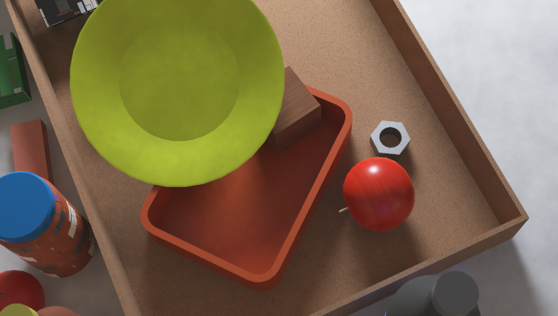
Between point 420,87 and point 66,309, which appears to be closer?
point 66,309

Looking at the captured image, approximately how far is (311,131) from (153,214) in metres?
0.20

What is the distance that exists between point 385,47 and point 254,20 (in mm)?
184

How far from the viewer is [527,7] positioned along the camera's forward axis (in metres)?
0.96

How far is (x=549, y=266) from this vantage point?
2.801 feet

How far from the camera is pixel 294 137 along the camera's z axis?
0.89m

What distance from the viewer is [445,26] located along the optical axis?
962 millimetres

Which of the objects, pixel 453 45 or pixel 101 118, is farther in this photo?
pixel 453 45

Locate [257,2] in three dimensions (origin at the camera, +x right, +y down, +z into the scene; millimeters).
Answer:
(-26, -190, 982)

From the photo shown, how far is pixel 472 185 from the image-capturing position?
88.6 centimetres

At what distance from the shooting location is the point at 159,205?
0.88 metres

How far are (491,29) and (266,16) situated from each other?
26.9 centimetres

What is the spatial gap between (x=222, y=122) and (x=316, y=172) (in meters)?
0.12

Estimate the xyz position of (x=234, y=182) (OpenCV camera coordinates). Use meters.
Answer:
(-0.050, 0.028, 0.898)

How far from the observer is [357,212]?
0.82 metres

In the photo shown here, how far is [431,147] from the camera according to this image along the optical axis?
905mm

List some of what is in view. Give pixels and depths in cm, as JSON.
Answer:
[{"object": "jar", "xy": [43, 226], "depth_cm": 74.1}, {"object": "nut", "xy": [389, 130], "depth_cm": 90.1}, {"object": "plate", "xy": [177, 86], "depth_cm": 86.6}]
